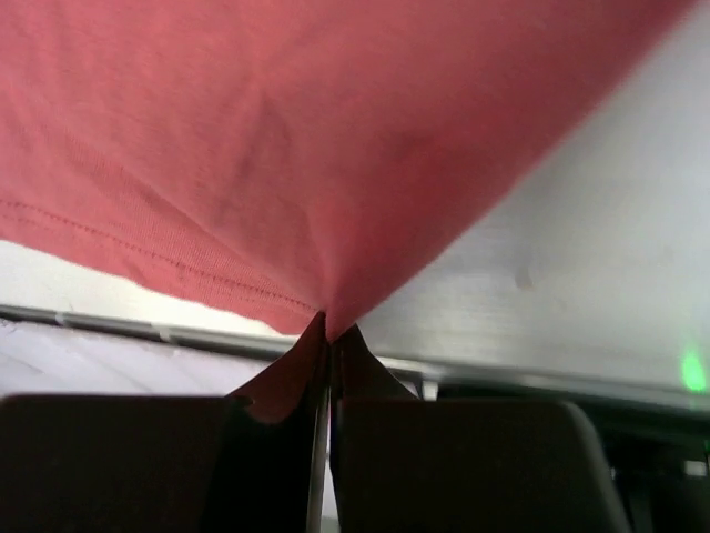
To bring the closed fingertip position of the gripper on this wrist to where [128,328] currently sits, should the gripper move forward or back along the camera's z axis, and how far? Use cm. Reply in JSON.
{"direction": "forward", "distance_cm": 6.1}

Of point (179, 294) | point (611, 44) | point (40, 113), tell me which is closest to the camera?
point (611, 44)

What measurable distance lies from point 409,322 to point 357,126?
0.07 m

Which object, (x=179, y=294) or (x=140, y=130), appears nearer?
(x=140, y=130)

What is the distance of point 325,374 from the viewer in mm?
90

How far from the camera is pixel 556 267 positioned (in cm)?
10.9

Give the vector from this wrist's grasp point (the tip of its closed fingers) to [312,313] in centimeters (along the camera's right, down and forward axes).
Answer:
(-0.9, -0.2, 0.6)

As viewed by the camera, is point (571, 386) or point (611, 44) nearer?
point (611, 44)

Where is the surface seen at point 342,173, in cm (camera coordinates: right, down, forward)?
(-0.3, -2.4, 10.4)

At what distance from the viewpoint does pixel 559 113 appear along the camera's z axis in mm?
78

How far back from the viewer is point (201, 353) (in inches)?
7.96

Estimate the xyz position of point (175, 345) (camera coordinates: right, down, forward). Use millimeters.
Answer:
(-87, 35, 209)

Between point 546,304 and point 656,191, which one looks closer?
point 656,191

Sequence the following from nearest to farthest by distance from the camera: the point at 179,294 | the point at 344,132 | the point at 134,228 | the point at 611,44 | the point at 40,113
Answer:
the point at 611,44 → the point at 344,132 → the point at 40,113 → the point at 134,228 → the point at 179,294

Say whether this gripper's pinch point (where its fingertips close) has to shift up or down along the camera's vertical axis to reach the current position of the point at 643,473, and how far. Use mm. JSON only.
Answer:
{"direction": "down", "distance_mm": 58}

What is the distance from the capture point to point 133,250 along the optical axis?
0.497ft

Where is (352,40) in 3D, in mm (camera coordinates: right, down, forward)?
(-1, -43, 80)

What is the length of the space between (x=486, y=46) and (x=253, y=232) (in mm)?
82

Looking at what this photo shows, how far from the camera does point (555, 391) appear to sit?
16.6 cm

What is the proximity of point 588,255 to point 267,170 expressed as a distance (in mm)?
81

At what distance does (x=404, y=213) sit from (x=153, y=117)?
0.07 metres

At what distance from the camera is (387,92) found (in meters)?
0.09

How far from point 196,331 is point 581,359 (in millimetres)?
154

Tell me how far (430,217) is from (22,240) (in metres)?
0.15

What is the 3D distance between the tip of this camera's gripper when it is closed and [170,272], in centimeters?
6.3

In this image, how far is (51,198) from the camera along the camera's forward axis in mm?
141

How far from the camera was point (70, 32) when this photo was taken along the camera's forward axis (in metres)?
0.10
